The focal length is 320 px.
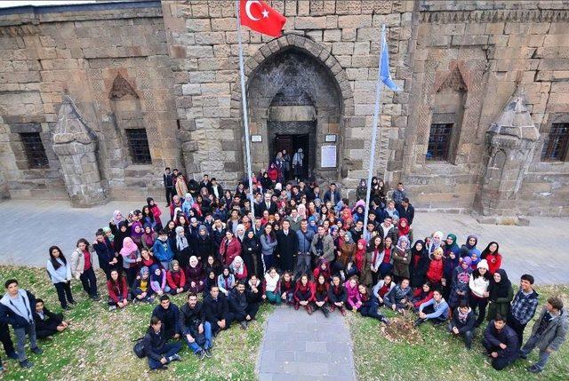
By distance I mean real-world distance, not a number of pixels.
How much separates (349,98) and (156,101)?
686 centimetres

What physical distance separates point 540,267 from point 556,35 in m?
7.61

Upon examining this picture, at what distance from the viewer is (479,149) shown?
11484 millimetres

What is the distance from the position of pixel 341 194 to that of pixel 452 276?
5006 millimetres

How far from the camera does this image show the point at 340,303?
6.95m

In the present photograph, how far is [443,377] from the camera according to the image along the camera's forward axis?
5637 millimetres

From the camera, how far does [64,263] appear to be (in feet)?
22.5

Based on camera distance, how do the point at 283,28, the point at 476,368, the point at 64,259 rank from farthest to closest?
the point at 283,28, the point at 64,259, the point at 476,368

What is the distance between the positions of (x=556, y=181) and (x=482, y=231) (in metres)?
3.88

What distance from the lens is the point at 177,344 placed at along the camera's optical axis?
6.05m

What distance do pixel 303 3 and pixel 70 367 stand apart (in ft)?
34.0

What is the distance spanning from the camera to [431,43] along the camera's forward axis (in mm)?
10367

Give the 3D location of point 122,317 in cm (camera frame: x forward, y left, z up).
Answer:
(696, 357, -280)

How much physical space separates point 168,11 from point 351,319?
977 cm

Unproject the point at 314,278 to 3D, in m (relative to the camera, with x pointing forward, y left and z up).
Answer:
(7.15, -0.67, -1.99)

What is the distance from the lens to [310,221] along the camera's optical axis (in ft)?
26.1

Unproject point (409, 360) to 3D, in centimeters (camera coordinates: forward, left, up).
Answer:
(594, -235, -319)

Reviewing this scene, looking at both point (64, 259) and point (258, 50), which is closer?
point (64, 259)

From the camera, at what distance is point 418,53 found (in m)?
10.4

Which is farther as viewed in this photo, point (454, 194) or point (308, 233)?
point (454, 194)

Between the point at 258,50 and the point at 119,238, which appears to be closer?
the point at 119,238

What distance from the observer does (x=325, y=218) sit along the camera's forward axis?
845 centimetres

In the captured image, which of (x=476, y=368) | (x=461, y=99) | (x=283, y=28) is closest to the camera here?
(x=476, y=368)
